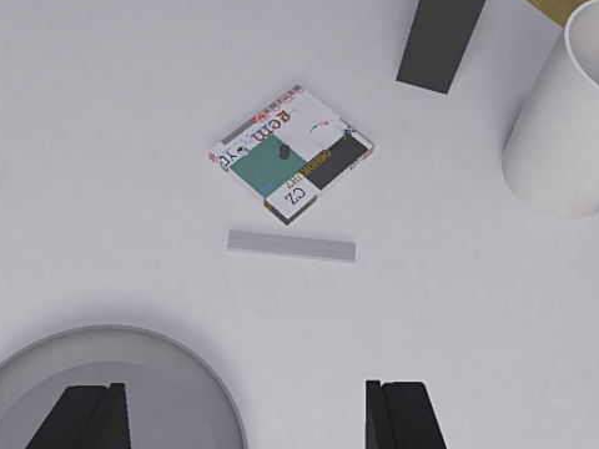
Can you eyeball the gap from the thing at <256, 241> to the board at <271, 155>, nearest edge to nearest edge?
0.3 in.
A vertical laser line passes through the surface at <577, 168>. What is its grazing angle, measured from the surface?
3 deg.
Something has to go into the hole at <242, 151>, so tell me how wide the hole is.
0.3 in.
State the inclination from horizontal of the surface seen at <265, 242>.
0 deg.
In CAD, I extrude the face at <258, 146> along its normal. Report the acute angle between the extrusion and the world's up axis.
0 deg.
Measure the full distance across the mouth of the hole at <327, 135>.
0.9 in.
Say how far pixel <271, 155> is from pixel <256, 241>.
2.2 in.
